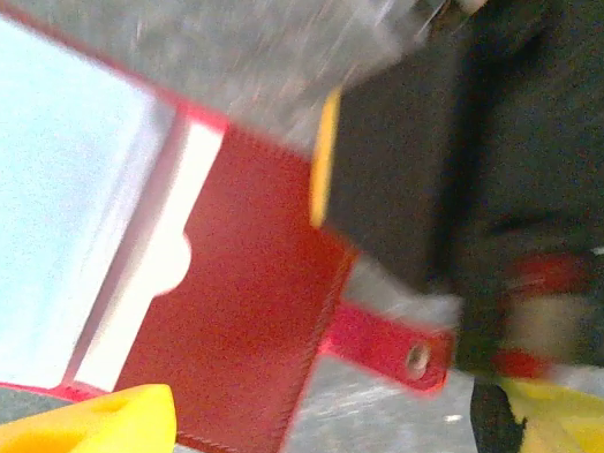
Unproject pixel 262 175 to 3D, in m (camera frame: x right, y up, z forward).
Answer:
(-0.014, 0.018, 0.161)

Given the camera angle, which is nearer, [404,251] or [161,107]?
[404,251]

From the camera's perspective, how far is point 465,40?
0.298ft

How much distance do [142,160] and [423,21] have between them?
11.6 cm

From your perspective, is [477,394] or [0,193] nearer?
[477,394]

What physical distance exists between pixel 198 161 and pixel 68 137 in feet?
0.13

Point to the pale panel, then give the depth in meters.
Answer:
(46, 204), 0.142 meters

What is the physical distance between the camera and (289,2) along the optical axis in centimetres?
16.6

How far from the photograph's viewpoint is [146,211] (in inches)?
6.00

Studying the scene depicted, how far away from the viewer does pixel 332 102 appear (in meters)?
0.12

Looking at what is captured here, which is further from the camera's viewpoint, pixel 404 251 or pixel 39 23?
pixel 39 23

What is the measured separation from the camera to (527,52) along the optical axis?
0.291 ft

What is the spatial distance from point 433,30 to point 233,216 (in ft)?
0.33

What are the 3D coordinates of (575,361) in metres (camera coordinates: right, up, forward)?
(0.038, -0.019, 0.062)

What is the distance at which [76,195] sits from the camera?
14.5 centimetres

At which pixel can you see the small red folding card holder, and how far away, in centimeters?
(247, 318), 16.0 centimeters

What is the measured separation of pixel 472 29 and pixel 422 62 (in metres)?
0.01

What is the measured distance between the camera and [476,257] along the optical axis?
71 mm

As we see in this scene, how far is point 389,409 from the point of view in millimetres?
175
